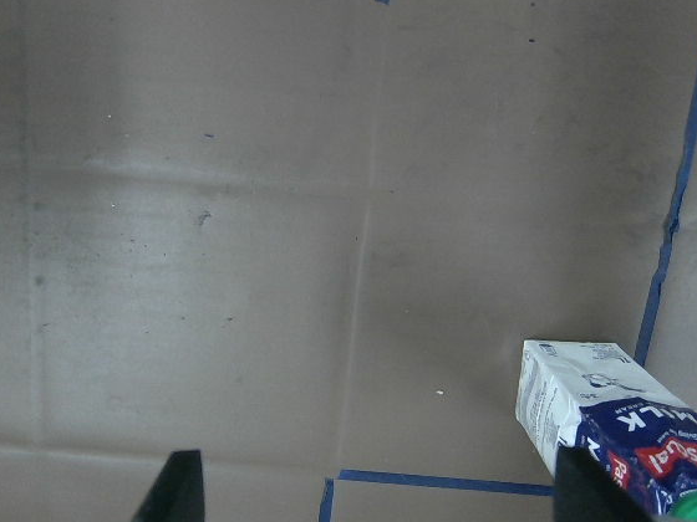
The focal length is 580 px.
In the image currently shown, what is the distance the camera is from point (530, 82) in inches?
16.46

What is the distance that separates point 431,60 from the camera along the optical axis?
41.2 cm

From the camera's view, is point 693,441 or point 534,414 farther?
point 534,414

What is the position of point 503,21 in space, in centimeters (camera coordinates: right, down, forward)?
(10.9, -16.9, 40.7)

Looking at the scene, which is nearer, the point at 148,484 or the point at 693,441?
the point at 693,441

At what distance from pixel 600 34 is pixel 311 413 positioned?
14.18 inches

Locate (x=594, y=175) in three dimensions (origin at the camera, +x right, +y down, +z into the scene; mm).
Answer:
(183, -64, 436)

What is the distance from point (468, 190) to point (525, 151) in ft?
0.17

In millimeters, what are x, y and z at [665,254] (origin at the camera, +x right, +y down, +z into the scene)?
(245, -5, 453)

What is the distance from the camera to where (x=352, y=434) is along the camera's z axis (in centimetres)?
48.2

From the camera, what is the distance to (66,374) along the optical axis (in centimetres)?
46.2

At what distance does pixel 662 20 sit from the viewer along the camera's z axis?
1.348ft

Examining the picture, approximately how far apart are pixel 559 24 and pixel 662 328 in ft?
0.82

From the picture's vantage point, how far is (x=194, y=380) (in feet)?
1.53

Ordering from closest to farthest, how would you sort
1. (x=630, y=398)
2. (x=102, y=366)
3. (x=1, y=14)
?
(x=630, y=398)
(x=1, y=14)
(x=102, y=366)

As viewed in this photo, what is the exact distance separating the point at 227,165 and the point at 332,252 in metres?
0.10

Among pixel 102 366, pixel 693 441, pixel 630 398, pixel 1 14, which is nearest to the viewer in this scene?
pixel 693 441

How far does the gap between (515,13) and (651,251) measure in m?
0.21

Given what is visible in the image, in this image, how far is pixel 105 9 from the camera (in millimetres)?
396

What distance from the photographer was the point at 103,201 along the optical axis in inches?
16.89

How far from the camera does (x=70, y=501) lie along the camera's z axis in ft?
1.61

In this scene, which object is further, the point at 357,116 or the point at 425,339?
the point at 425,339

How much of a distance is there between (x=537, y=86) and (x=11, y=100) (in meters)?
0.38
